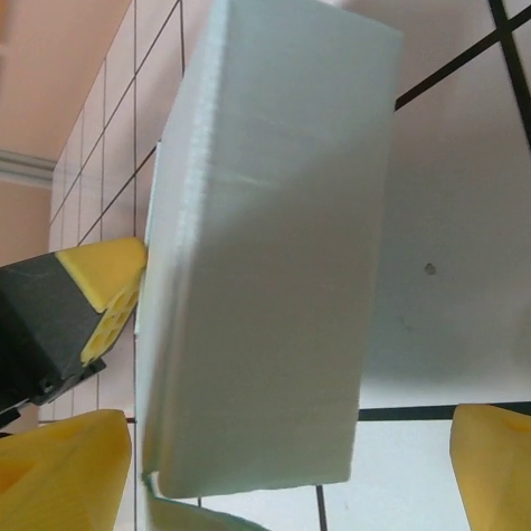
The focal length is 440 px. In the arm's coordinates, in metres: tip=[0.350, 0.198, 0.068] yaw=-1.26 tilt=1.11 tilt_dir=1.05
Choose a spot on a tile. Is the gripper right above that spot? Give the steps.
Tile: at (476, 324)
Spot straight below the gripper: (288, 430)
Error right in the image ≈ 0.012 m
Error up in the image ≈ 0.024 m
Image right, in the arm's axes = (cos(yaw), sin(yaw)) = (cos(-1.26), sin(-1.26)) = (0.306, -0.952)
Image up, in the arm's axes = (-sin(yaw), cos(yaw)) = (0.952, 0.306)
Move = error right * image right + error up * image up = 0.012 * (0.306, -0.952) + 0.024 * (0.952, 0.306) = (0.027, -0.004) m
New position = tip + move = (0.350, 0.198) + (0.027, -0.004) = (0.377, 0.194) m
Distance to move = sqrt(0.027^2 + (-0.004)^2) = 0.027 m
Lined up (within 0.02 m)? 0.027 >= 0.02, so no
